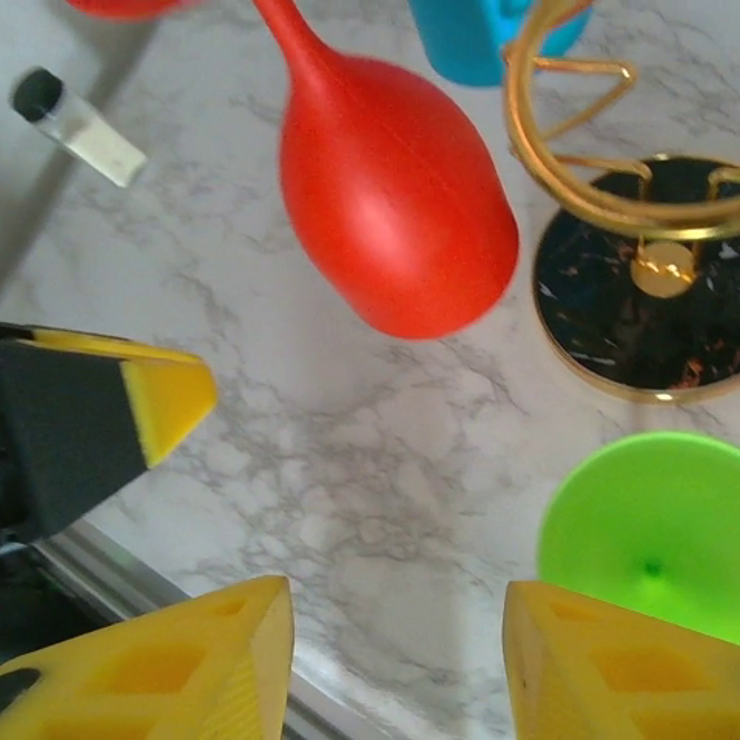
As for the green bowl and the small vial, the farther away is the small vial.
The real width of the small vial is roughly 1.6 inches.
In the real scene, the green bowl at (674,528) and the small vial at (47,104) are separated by 21.0 inches, point to point.
